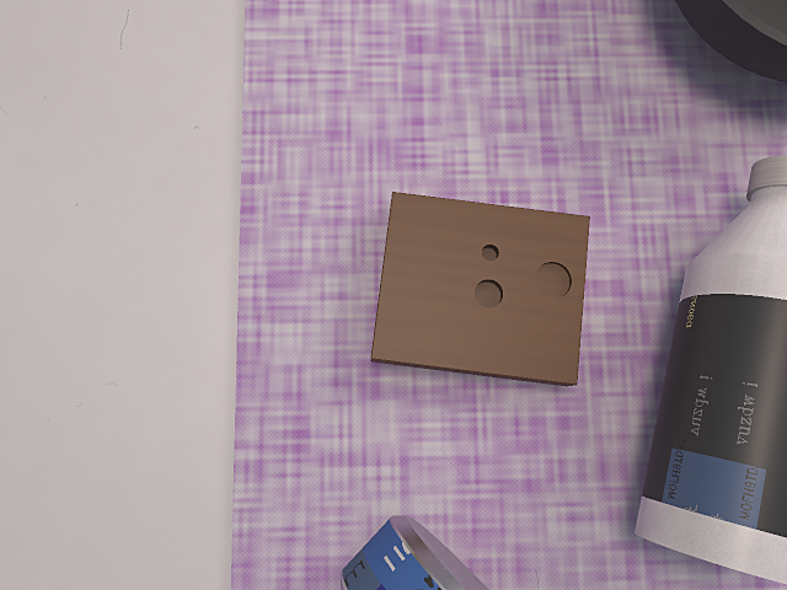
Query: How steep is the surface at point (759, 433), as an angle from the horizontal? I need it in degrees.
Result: 21 degrees
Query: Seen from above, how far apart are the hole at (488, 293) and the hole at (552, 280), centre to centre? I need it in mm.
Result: 29mm
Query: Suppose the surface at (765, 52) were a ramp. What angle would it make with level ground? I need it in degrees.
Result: 86 degrees
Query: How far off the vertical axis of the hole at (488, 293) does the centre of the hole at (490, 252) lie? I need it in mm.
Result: 18mm
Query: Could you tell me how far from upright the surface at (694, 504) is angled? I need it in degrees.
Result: 40 degrees
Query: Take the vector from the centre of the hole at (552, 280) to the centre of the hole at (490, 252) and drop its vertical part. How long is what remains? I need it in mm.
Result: 30mm
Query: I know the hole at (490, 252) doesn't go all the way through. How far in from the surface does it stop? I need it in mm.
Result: 7mm
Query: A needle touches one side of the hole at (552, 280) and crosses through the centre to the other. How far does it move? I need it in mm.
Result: 17mm
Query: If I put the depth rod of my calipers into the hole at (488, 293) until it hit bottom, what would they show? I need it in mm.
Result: 6mm
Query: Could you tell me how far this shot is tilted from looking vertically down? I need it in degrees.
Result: 10 degrees
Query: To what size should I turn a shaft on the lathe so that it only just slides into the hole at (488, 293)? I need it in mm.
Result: 13mm
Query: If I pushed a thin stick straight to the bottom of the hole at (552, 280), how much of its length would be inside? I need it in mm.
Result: 3mm
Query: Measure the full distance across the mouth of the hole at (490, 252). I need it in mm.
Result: 8mm
